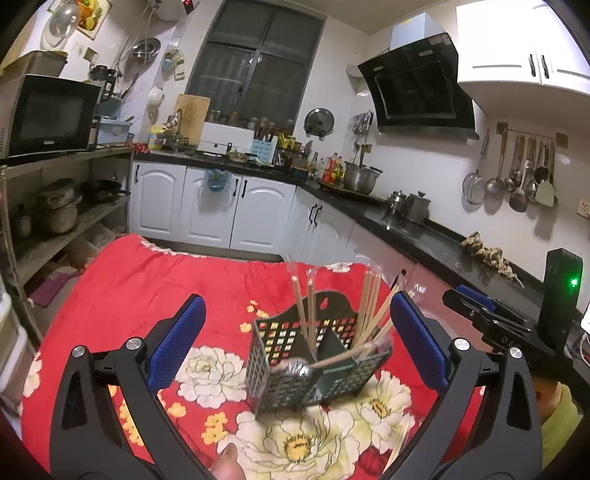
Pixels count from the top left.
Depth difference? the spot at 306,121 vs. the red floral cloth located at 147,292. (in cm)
164 cm
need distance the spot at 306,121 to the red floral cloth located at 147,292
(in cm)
208 cm
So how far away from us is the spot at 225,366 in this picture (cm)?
28 cm
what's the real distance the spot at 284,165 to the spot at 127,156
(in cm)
135 cm
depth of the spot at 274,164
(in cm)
204 cm
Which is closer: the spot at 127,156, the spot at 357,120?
The spot at 127,156
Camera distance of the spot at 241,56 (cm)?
174 cm
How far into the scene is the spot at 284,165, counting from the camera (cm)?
201 cm
